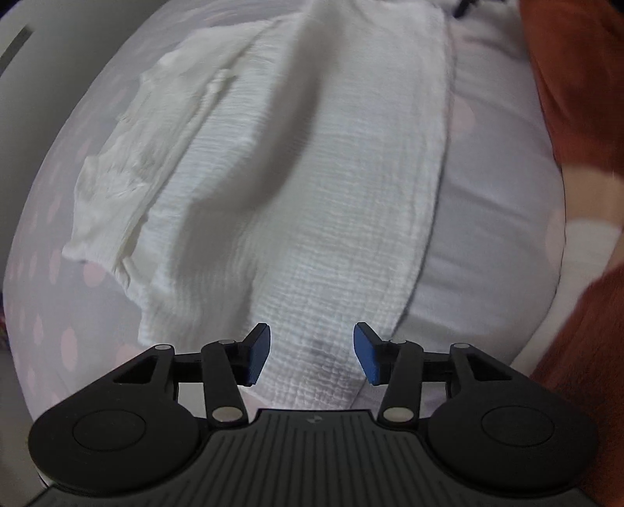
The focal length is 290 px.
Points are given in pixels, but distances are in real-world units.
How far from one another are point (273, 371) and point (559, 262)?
24.7 centimetres

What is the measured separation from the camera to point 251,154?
216mm

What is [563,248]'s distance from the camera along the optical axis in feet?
0.577

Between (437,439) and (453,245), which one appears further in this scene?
(453,245)

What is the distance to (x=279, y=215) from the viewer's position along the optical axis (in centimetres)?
24.5

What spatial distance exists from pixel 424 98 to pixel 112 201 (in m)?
0.399

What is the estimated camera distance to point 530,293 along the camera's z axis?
17.9 cm

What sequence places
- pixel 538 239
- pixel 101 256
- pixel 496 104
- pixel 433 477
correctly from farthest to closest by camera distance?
pixel 101 256 > pixel 496 104 > pixel 538 239 > pixel 433 477

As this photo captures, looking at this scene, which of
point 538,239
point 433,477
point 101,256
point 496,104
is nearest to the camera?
point 433,477

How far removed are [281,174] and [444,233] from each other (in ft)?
0.485

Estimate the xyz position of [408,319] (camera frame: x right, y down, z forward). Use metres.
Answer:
(0.067, 0.039, 0.202)

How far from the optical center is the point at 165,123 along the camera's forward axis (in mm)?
312

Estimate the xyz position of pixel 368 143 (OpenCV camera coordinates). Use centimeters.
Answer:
(4.7, -10.7, 24.0)

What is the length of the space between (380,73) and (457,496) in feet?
1.097

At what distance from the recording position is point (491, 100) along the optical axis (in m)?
0.219

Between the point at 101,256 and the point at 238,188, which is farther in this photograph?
the point at 101,256

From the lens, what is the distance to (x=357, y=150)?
0.242m

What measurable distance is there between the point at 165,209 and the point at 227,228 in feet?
0.378

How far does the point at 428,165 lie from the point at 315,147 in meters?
0.102

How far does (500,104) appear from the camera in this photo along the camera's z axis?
0.215m

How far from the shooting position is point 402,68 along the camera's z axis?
0.254 metres

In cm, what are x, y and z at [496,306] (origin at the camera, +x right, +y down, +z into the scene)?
(13.3, 3.0, 18.5)

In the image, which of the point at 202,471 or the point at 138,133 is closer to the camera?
the point at 202,471
